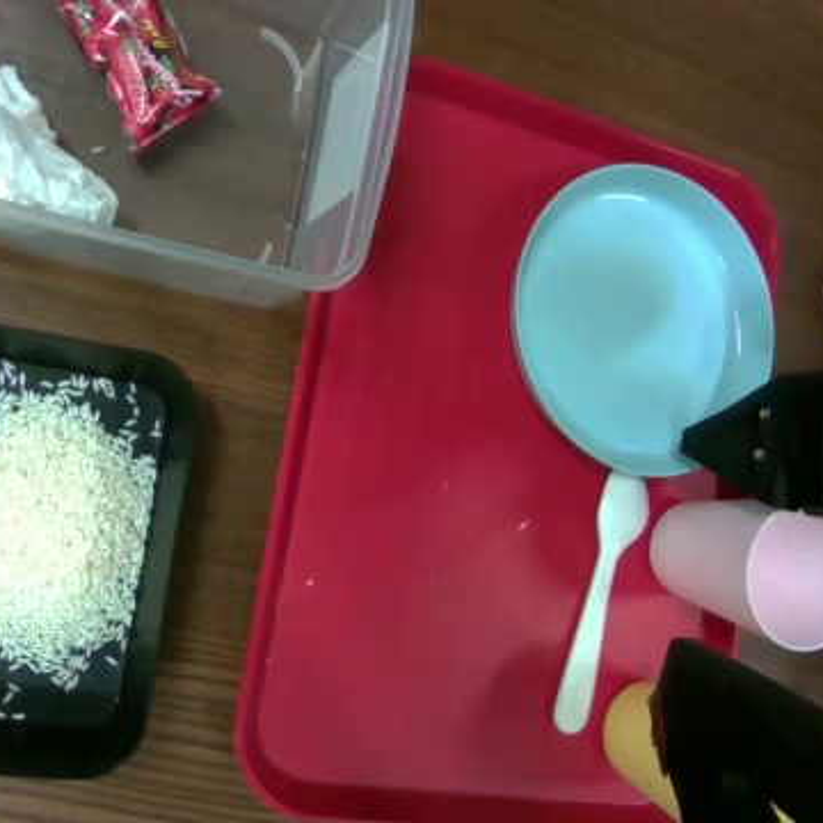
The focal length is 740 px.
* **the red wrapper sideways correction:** Left by 82 mm
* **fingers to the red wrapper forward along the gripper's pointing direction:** 321 mm
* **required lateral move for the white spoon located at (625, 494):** Right
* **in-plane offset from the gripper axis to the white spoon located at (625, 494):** Right by 189 mm / down by 162 mm
